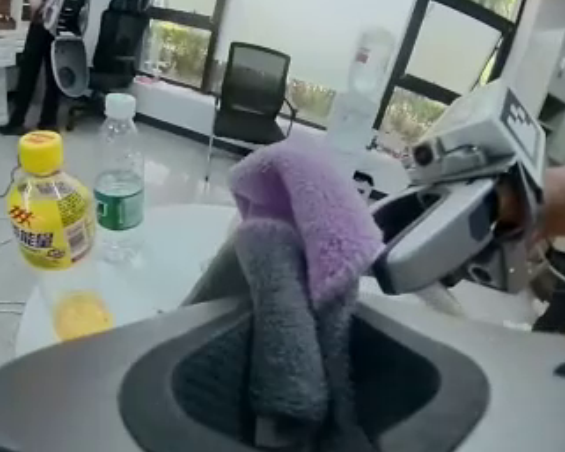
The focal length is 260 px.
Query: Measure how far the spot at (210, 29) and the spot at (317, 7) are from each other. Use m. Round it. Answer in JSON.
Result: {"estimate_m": 1.05}
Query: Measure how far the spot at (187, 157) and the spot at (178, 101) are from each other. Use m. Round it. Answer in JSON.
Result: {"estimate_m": 0.60}
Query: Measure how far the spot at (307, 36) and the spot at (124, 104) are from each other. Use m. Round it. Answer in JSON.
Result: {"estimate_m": 2.34}
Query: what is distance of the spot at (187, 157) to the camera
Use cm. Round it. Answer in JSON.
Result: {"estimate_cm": 211}
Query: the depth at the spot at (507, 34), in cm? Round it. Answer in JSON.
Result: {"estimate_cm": 149}
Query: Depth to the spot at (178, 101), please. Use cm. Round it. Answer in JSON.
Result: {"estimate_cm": 217}
